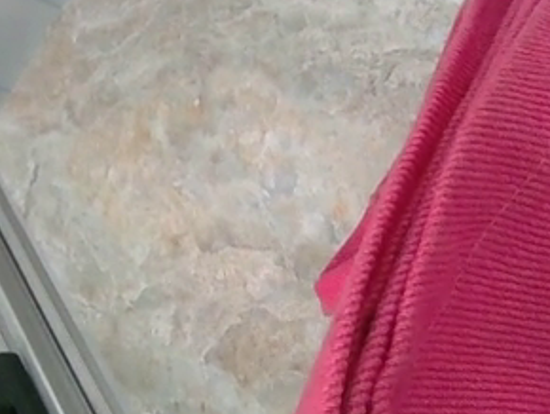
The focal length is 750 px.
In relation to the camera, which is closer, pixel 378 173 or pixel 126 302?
pixel 378 173

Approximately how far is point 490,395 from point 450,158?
3.7 cm

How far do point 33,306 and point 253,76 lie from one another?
21.5cm

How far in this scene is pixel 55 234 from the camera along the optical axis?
47.5cm

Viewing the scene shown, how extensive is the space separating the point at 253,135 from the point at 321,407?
30.6 cm

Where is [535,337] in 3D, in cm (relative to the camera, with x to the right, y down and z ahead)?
(4.3, 2.1, 11.9)

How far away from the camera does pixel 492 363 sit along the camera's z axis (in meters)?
0.11

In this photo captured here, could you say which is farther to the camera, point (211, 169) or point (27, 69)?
point (27, 69)

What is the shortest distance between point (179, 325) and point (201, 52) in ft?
0.50

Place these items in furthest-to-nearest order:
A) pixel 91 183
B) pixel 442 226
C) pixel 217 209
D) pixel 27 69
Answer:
pixel 27 69 → pixel 91 183 → pixel 217 209 → pixel 442 226

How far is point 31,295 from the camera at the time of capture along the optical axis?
0.49 meters

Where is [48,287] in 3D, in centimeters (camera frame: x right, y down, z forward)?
(-14.3, 5.1, 47.9)

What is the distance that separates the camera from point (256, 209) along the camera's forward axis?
37.8 cm

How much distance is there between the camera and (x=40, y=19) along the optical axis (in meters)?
0.59

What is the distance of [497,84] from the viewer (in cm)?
11.9

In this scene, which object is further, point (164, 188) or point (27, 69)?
point (27, 69)

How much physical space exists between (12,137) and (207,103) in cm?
18.2

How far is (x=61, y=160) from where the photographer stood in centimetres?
48.6

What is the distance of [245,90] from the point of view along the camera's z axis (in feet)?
1.30

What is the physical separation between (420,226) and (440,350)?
19mm

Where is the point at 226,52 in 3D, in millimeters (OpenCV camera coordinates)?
(-26, -84, 411)

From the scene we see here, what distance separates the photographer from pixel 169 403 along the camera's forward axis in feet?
1.28

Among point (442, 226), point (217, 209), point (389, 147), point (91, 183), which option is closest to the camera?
point (442, 226)
